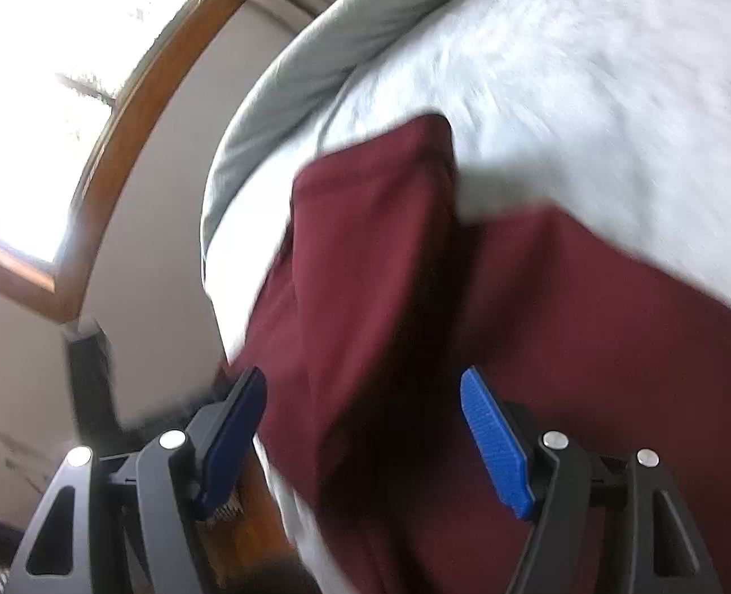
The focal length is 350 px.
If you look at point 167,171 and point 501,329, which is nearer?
point 501,329

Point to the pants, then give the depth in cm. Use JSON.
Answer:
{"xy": [474, 322], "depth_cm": 15.5}

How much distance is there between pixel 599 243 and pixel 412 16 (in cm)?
45.4

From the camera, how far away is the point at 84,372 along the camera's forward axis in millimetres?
172

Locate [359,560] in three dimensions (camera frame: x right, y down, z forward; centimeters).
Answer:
(-0.3, 13.6, 14.1)

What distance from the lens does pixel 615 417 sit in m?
0.099

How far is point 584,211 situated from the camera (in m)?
0.156

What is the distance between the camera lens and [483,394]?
9.5 cm

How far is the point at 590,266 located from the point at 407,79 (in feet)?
1.077

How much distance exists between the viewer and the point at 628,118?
5.62 inches

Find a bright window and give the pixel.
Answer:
(23,84)

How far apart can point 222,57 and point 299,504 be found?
119.1cm

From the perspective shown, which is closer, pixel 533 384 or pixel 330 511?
pixel 533 384

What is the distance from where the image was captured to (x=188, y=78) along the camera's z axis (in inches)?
33.81

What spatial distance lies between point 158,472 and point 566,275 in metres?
0.160

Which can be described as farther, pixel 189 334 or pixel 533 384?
pixel 189 334

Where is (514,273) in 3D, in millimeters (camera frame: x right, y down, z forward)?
(68, -11, 149)

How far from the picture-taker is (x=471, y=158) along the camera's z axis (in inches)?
9.20

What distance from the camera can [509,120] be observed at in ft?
0.711
